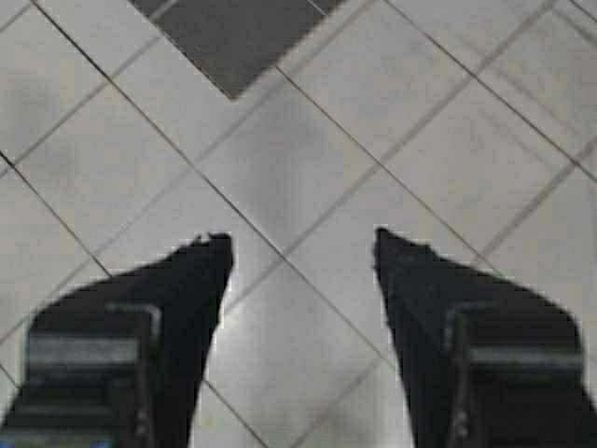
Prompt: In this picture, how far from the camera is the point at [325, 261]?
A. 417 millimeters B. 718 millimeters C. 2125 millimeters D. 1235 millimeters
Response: D. 1235 millimeters

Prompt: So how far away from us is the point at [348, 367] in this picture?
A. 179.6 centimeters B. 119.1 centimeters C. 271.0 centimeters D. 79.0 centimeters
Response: B. 119.1 centimeters

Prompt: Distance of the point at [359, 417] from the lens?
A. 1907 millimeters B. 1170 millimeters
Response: B. 1170 millimeters

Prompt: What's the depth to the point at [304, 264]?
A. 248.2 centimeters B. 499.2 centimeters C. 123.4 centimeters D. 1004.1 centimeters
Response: C. 123.4 centimeters

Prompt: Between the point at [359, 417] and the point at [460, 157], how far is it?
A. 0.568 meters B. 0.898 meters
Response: A. 0.568 meters

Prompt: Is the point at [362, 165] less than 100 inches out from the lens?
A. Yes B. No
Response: A. Yes

